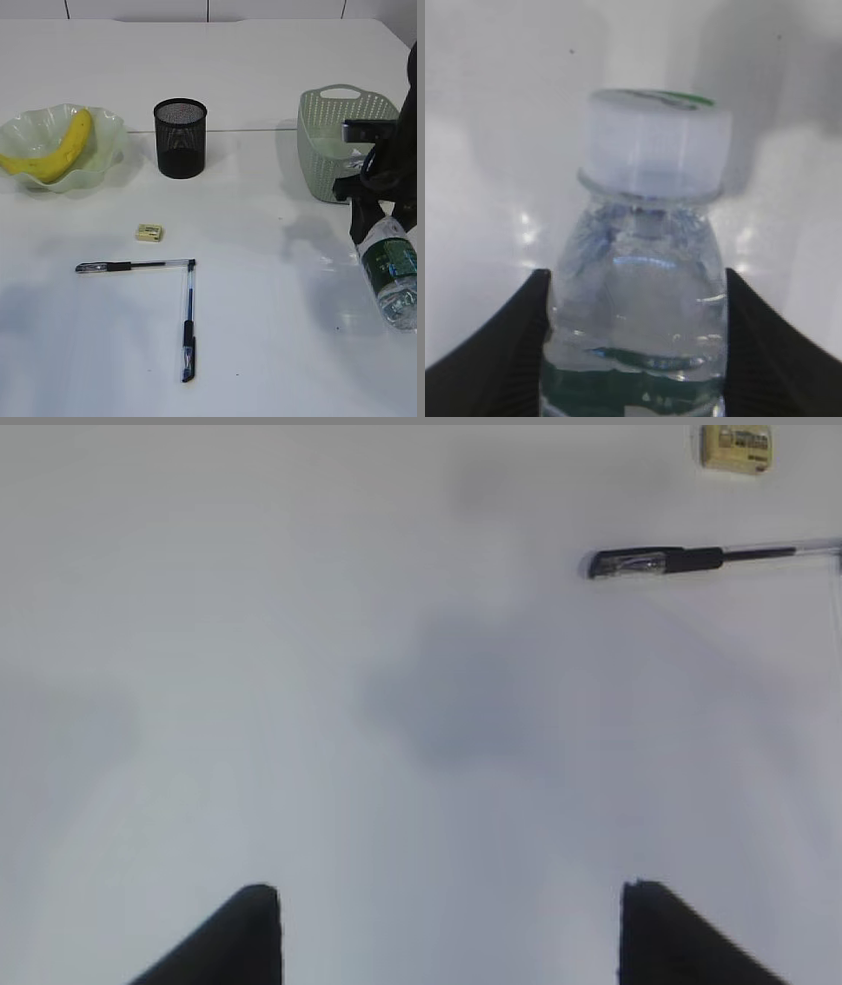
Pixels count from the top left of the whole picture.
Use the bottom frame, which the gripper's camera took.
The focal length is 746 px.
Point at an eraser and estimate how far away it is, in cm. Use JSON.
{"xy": [735, 442], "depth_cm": 36.9}
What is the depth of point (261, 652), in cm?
31.6
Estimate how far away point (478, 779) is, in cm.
32.9
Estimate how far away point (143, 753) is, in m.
0.30
